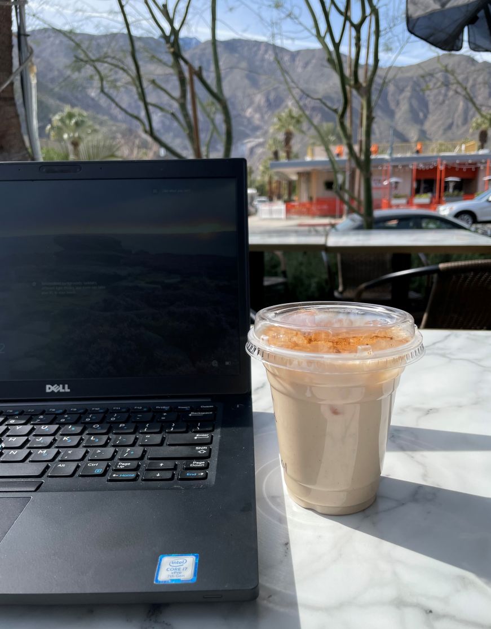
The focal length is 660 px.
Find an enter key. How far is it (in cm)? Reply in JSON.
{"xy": [190, 439], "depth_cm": 44.1}
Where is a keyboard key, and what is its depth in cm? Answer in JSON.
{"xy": [180, 452], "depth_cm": 42.6}
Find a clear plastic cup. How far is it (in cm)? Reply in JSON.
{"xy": [334, 394], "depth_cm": 37.9}
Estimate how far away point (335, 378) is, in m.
0.376
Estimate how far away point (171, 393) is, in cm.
51.9
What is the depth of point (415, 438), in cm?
47.9
